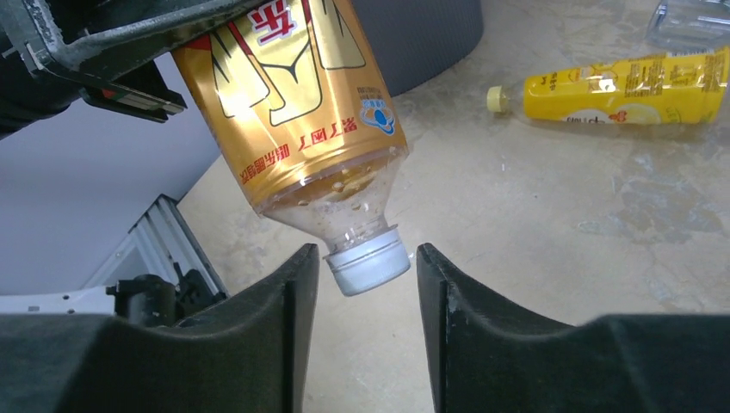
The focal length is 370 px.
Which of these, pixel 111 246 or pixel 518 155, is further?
pixel 111 246

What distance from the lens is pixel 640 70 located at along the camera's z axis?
343mm

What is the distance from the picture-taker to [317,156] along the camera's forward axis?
128mm

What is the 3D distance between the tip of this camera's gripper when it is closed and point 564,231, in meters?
0.31

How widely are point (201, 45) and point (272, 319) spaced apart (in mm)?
108

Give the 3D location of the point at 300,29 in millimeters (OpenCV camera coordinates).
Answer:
(-25, -63, 128)

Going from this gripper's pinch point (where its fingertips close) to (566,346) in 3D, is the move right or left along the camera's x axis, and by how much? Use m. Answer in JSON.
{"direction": "right", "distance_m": 0.024}

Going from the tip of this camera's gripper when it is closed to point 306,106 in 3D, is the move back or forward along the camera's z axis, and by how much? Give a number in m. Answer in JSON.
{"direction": "back", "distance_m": 0.022}

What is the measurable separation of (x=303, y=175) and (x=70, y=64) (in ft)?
0.27

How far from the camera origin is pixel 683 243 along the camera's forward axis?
34.0 cm

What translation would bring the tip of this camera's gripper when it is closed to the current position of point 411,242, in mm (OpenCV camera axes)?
(50, 22, 306)

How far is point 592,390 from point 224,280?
1.926 feet

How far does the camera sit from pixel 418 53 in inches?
18.98

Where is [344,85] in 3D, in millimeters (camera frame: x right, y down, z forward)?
(-9, -44, 129)

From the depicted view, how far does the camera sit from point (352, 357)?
436mm

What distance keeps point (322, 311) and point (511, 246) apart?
9.59 inches

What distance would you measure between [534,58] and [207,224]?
0.55 m

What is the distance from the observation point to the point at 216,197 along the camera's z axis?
0.64 meters

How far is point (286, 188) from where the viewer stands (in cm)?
13.0

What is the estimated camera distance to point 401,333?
1.384 ft

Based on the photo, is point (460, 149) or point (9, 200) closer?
point (460, 149)

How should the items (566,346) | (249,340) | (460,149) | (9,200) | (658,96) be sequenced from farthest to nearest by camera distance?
1. (9,200)
2. (460,149)
3. (658,96)
4. (249,340)
5. (566,346)

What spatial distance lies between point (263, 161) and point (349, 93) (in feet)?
0.13

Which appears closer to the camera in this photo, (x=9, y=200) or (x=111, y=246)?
(x=9, y=200)

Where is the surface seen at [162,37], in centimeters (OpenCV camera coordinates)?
(-7.0, -5.8, 12.3)

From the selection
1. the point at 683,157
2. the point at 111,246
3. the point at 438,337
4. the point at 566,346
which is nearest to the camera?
the point at 566,346

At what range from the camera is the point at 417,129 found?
20.03 inches
